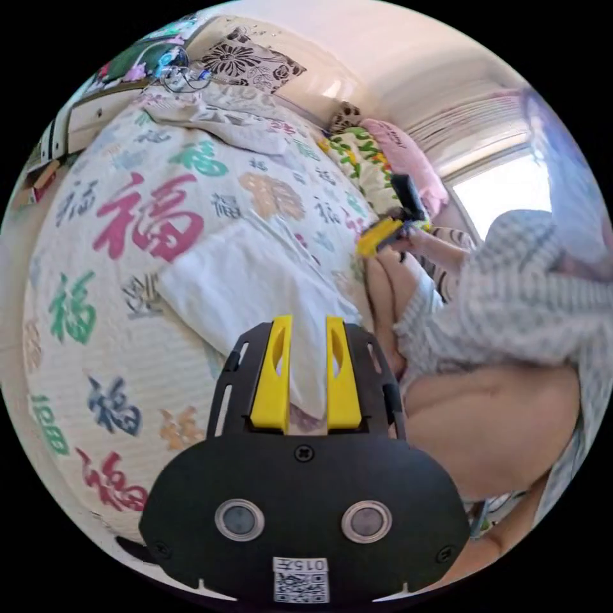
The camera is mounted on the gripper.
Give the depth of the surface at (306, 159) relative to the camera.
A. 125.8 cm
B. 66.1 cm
B
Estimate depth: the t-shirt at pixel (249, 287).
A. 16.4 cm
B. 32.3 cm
B
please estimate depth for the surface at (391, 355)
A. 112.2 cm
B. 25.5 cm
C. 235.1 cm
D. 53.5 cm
D
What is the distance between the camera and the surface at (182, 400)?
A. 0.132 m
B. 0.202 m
B
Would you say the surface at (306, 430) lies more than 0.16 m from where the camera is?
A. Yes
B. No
A
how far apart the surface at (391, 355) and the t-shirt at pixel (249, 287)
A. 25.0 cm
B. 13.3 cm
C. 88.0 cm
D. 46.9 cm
D
